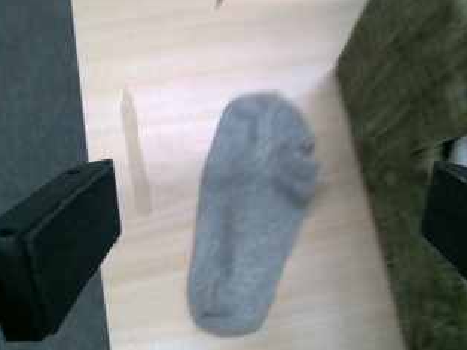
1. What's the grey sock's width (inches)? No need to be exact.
3 in
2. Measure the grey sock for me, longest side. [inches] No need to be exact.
6 in
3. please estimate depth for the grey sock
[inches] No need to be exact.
8 in
